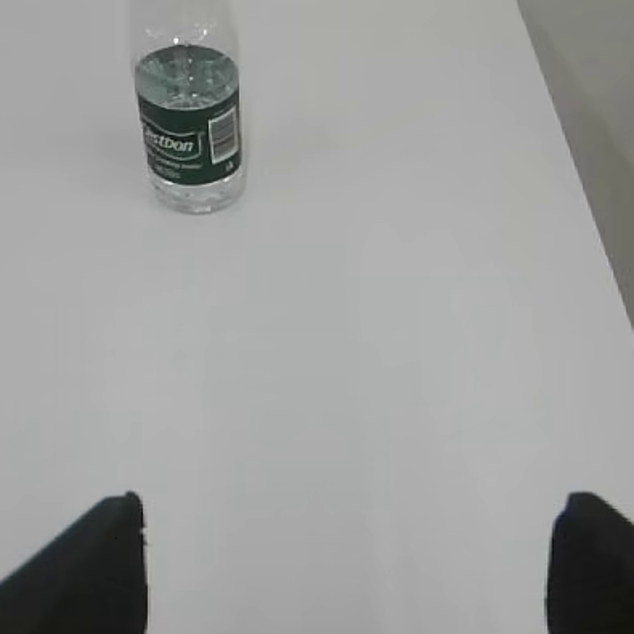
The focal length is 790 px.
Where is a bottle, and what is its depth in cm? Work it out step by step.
Location: (190, 109)
Edge pixels: (138, 109), (239, 102)
Apparent size = sqrt((239 - 138)^2 + (109 - 102)^2) = 101 px
Physical size ≈ 5.3 cm
Depth = focal length * physical size / apparent size = 790 * 5.3 / 101 = 41.5 cm
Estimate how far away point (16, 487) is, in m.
0.361
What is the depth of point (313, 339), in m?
0.423
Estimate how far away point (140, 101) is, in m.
0.422
